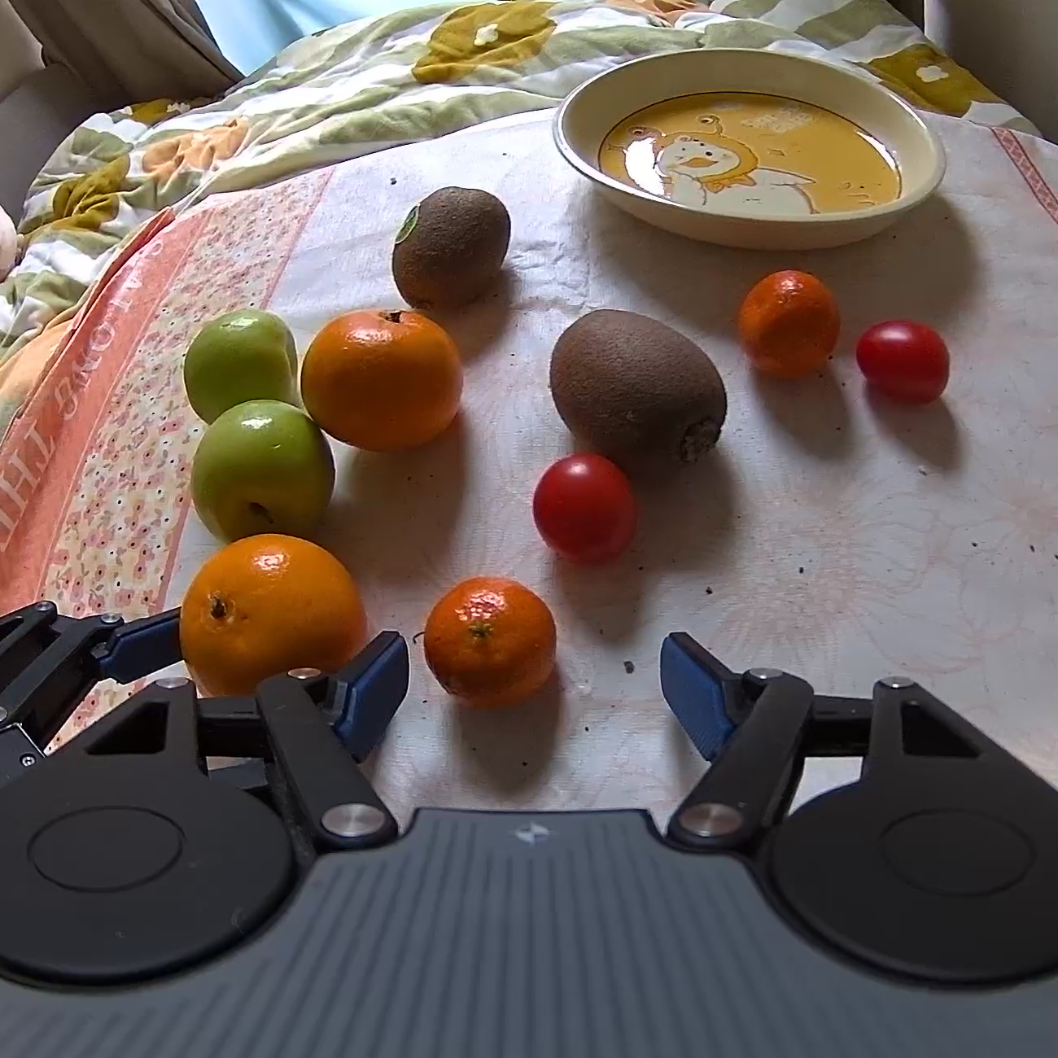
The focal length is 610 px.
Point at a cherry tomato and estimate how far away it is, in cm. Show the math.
Pixel: (586, 512)
Edges: (585, 454), (585, 562)
Size in pixels = 562 - 454 = 108 px
True size ~ 3.1 cm
Depth = focal length * true size / size in pixels = 610 * 3.1 / 108 = 17.5 cm
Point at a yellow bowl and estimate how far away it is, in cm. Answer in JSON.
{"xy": [618, 93], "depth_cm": 28.9}
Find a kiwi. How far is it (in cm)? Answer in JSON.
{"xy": [450, 247], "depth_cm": 23.0}
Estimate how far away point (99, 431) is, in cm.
28.7
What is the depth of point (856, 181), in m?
0.24
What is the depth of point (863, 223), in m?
0.19
